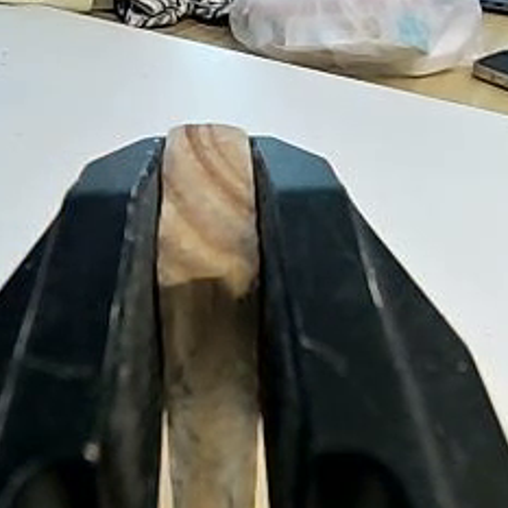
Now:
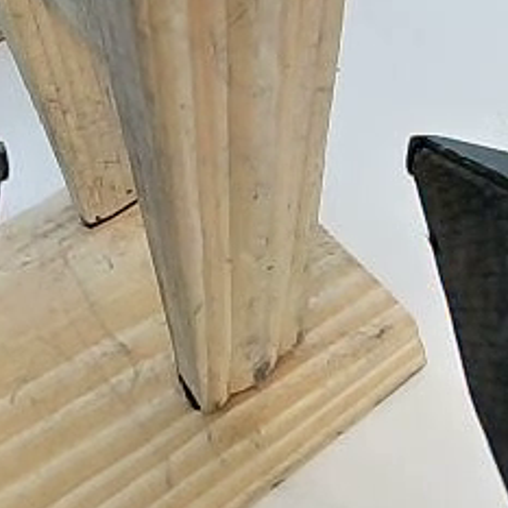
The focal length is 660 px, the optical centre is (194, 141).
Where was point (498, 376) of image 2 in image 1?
on the gripper
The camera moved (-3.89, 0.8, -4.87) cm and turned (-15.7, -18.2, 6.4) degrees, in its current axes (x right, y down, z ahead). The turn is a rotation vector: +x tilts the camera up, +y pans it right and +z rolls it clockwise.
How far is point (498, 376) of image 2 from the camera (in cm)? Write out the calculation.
Match in image 1: it moves with the camera, so can't triangulate
Estimated depth ≈ 7.7 cm
